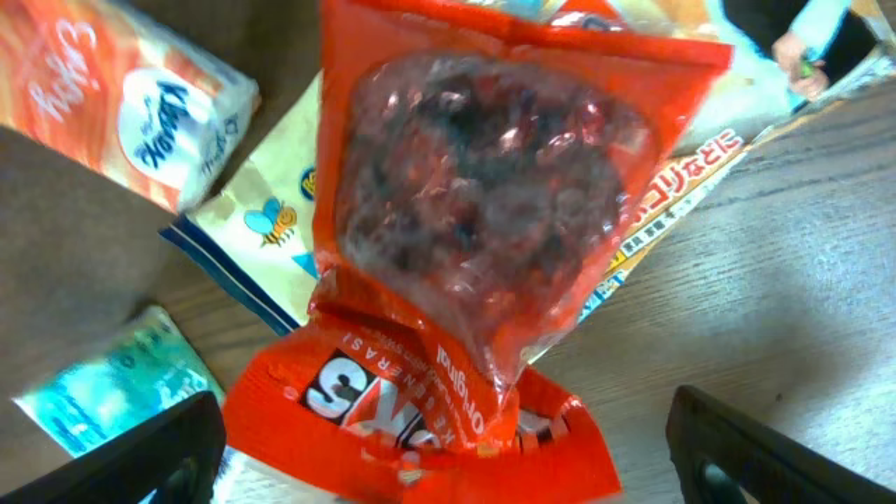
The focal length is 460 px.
Operator: How far must I push the gripper forward so the fingertips line up with the red crinkly plastic packet in mm? Roughly is fine. Just the number.
Robot: 23
Operator: What lateral offset do the fingertips have to make up to be aligned with the red crinkly plastic packet in mm? Roughly is fine. Just the number. Use signs: + is right.
Robot: -11
